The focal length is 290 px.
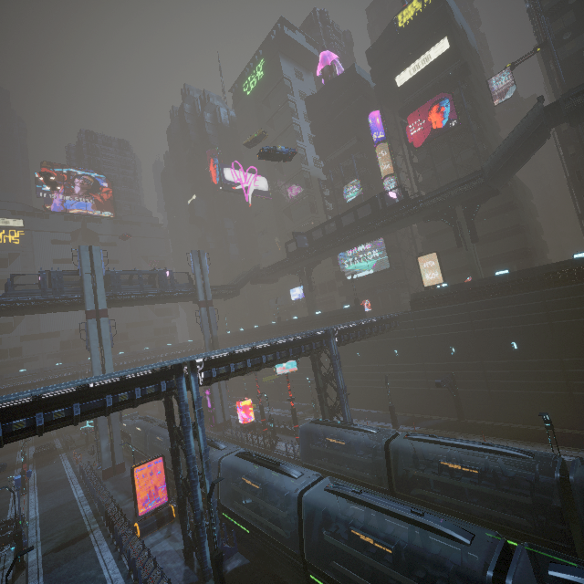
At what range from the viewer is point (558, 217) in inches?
2933

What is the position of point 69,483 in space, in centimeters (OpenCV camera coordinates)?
(-2556, 2199, 3359)

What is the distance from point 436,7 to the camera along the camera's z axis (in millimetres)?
41312

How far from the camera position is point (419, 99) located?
138 ft

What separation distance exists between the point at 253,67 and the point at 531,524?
9782 centimetres

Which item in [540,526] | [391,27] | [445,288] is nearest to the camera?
[540,526]

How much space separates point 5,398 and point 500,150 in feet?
133

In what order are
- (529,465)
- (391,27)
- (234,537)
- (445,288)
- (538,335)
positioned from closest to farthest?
(234,537), (529,465), (538,335), (445,288), (391,27)

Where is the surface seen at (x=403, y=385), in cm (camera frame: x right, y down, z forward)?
(1360, 1138, 3553)

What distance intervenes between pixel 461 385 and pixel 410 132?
34849 millimetres

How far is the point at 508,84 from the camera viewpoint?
237ft

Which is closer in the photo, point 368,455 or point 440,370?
point 368,455

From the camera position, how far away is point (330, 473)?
2122cm

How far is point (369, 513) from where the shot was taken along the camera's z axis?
13.3m

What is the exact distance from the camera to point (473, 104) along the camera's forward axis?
39.5 metres

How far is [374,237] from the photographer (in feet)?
138

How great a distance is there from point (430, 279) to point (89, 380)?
181ft

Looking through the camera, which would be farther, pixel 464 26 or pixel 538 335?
pixel 464 26

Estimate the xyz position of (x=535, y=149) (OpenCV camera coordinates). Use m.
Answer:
(24.22, -14.22, 29.08)

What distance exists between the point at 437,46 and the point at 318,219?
34678 millimetres

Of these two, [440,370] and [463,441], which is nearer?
[463,441]

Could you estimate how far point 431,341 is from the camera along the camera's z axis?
108 ft

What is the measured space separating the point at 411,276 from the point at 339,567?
44546 mm
